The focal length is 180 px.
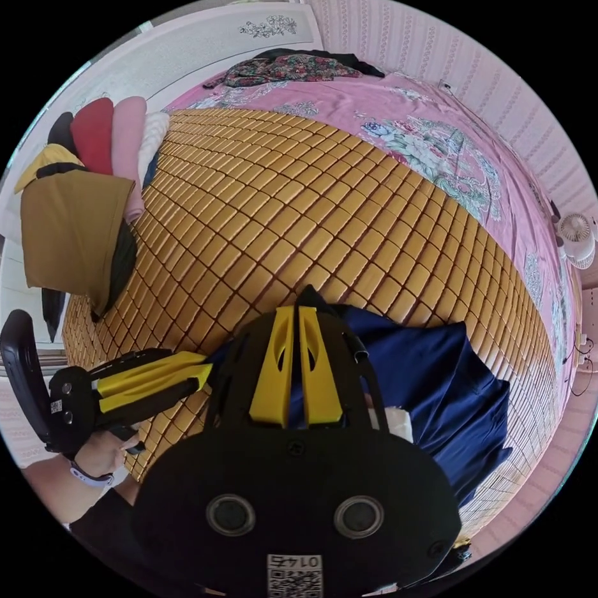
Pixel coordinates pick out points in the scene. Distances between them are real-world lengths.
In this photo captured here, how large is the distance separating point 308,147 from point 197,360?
0.347 meters

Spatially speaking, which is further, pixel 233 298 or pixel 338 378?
pixel 233 298

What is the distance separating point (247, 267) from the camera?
20.3cm

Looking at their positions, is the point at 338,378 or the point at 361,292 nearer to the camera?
the point at 338,378

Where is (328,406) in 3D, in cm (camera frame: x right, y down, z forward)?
(1.1, 4.0, 5.8)

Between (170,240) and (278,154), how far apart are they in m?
0.214

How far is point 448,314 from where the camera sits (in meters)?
0.179

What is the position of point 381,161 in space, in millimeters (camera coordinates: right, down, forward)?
(134, -226, 227)

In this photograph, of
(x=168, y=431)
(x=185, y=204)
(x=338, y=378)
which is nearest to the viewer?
(x=338, y=378)

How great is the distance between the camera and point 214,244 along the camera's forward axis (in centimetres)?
21.2

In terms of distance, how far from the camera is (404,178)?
21.9 centimetres

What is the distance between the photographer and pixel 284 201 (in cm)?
21.7

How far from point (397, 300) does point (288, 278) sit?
5.01 inches

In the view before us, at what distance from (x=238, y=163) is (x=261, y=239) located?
164 mm

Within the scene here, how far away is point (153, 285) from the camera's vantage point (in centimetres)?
21.2

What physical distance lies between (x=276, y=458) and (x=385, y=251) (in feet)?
0.724

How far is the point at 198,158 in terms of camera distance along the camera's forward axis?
0.255 metres

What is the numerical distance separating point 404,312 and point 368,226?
0.113 metres

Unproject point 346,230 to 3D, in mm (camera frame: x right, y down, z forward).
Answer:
(57, -84, 206)

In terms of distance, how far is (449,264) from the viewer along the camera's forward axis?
0.190 m

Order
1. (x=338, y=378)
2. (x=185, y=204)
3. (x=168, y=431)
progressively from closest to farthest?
1. (x=338, y=378)
2. (x=168, y=431)
3. (x=185, y=204)

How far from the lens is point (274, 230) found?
0.210 meters

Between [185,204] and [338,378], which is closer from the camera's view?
[338,378]
